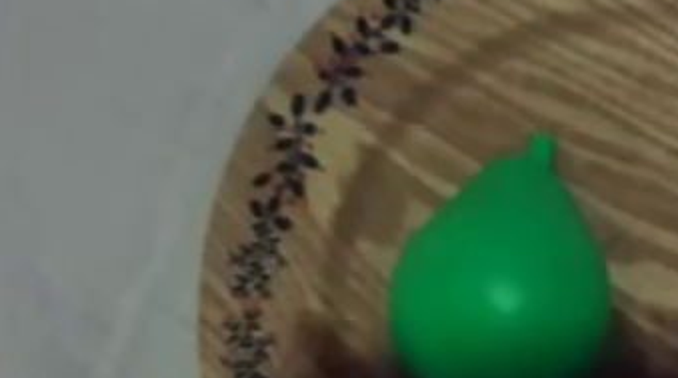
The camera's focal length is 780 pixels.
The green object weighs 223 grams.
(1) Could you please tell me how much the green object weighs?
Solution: The green object weighs 223 grams.
(2) Looking at this photo, what's the depth of the spot at pixel x=459, y=231? Use cm.
Solution: 24.2 cm
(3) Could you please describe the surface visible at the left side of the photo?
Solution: It is a plain, pale grey surface.
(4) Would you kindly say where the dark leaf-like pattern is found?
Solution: Along the rim of the round wood-grain item
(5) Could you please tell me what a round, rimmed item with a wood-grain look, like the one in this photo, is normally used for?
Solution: It is normally used for holding or serving food and other items.
